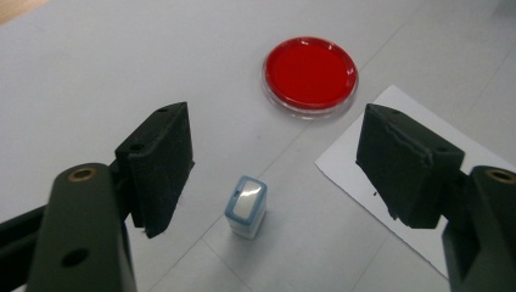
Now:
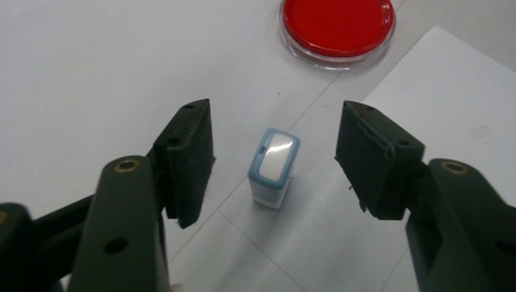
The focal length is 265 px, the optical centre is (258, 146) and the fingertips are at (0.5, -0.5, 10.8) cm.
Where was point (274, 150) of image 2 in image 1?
[246, 194]
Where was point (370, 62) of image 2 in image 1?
[337, 114]
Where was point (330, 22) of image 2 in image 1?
[304, 79]
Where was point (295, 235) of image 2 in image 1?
[266, 262]
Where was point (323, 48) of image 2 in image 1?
[296, 101]
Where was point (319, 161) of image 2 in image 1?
[290, 198]
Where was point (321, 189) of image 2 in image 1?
[291, 222]
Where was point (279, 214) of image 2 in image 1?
[254, 243]
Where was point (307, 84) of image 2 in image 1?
[283, 130]
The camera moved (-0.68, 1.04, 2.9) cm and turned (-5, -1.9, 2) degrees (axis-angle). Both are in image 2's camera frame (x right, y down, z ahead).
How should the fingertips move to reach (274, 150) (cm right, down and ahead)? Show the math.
Match in image 1: (246, 194)
Lens distortion: small
Corrected for the turn = (246, 194) rotated by (5, 1.9, -2) degrees = (256, 171)
Disparity in y = 171 - 150 = 21 px
Pixels from centre = 171 - 146 = 25 px
Depth = (focal length * move down - pixels from centre * move ahead) / disparity = (265 * 1.04 - 25 * 2.9) / 21 = (275.6 - 72.5) / 21 = 203.1 / 21 = 9.7 cm
Right of the camera = (x - centre x) * depth / focal length = (274 - 258) * 9.7 / 265 = 0.6 cm
Down from the camera = (y - centre y) * depth / focal length = (150 - 146) * 9.7 / 265 = 0.1 cm
From the fingertips = (right, down, depth) - fingertips = (0.6, 0.1, 9.7) - (0.5, -0.5, 10.8) = (0.1, 0.6, -1.1) cm
Between the fingers? yes
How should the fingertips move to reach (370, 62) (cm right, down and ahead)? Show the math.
Match in image 1: (337, 114)
Lens distortion: small
Corrected for the turn = (337, 114) rotated by (5, 1.9, -2) degrees = (346, 87)
Disparity in y = 87 - 62 = 25 px
Pixels from centre = 87 - 146 = -59 px
Depth = (focal length * move down - pixels from centre * move ahead) / disparity = (265 * 1.04 - (-59) * 2.9) / 25 = (275.6 - (-171.1)) / 25 = 446.7 / 25 = 17.9 cm
Right of the camera = (x - centre x) * depth / focal length = (370 - 258) * 17.9 / 265 = 7.6 cm
Down from the camera = (y - centre y) * depth / focal length = (62 - 146) * 17.9 / 265 = -5.7 cm
From the fingertips = (right, down, depth) - fingertips = (7.6, -5.7, 17.9) - (0.5, -0.5, 10.8) = (7.1, -5.2, 7.1) cm
Between the fingers? no
